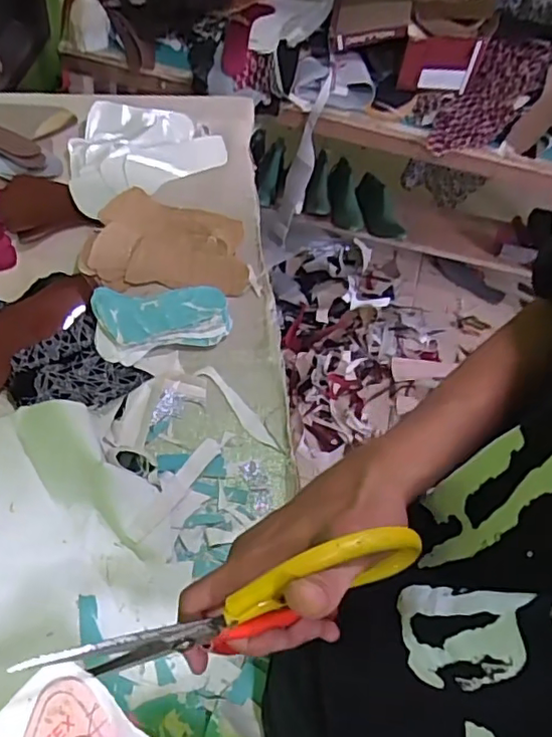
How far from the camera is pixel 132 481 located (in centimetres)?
64.6

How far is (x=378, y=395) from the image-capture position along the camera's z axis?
1.738 meters

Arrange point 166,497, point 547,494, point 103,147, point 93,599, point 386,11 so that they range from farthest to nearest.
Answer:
point 386,11
point 103,147
point 166,497
point 93,599
point 547,494

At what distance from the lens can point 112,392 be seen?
717mm

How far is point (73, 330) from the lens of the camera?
74.4cm

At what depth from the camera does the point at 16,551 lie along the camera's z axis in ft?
1.927

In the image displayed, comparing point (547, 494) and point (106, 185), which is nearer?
point (547, 494)

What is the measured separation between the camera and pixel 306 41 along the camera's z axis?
4.089 feet

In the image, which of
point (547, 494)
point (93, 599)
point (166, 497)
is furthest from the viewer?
point (166, 497)

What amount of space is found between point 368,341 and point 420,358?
0.521 feet

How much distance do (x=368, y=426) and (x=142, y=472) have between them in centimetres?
109.6

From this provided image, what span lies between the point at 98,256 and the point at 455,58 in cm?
83.7

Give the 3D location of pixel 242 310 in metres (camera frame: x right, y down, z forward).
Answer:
(-0.052, -0.074, 0.840)

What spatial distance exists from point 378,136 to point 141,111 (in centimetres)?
57.9

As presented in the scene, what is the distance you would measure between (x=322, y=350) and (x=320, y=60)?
733 mm

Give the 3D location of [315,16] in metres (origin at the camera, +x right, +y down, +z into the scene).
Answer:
(0.060, -0.660, 1.277)

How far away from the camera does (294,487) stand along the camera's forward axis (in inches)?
28.03

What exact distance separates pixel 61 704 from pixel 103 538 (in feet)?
1.290

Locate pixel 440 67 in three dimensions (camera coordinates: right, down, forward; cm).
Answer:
(29.5, -54.9, 127.1)

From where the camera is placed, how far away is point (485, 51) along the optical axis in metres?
1.280

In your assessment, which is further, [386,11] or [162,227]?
[386,11]

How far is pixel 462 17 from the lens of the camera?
4.329 feet
